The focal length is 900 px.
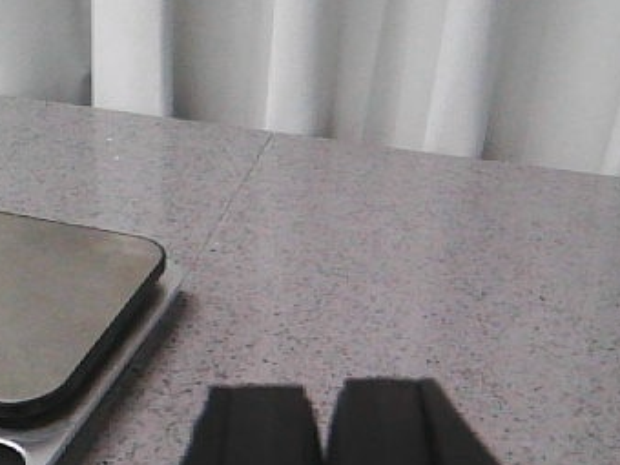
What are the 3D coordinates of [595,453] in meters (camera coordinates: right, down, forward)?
(0.126, 0.097, 0.403)

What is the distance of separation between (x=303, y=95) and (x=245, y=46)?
0.07 metres

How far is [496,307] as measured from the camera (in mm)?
508

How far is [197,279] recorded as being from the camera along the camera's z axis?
50.7 centimetres

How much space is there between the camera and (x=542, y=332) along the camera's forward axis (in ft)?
1.60

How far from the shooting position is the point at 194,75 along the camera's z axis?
2.443 ft

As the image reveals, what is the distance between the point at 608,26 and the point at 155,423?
0.48 metres

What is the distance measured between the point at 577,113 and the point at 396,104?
144 millimetres

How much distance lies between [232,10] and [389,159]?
17.9 centimetres

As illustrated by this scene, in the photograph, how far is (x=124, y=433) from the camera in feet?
1.27

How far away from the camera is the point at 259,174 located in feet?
2.12

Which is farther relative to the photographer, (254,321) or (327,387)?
(254,321)

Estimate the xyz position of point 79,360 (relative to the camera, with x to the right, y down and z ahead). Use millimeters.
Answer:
(-95, 52, 370)

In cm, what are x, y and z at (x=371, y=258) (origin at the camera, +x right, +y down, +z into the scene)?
(3.7, 1.6, 54.8)

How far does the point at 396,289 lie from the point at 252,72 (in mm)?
297

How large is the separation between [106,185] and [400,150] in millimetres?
238

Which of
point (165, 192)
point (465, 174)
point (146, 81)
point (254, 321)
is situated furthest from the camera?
point (146, 81)

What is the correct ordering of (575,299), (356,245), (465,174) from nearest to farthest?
(575,299), (356,245), (465,174)

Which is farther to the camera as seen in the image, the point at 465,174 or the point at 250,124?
the point at 250,124

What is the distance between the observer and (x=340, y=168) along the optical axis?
671 millimetres

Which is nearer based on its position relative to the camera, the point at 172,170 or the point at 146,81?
the point at 172,170

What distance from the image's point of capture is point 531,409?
0.43 m

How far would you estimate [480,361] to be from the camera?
0.46m
